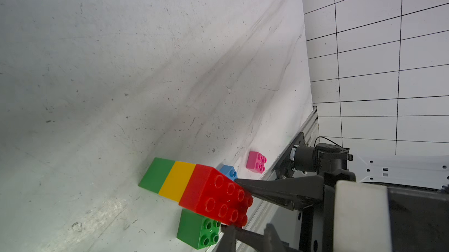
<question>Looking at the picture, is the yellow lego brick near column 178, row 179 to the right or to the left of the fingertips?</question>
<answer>Left</answer>
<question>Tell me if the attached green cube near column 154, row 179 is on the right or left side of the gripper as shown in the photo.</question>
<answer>Left</answer>
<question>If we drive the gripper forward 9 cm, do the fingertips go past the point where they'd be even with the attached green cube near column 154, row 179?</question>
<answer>Yes</answer>
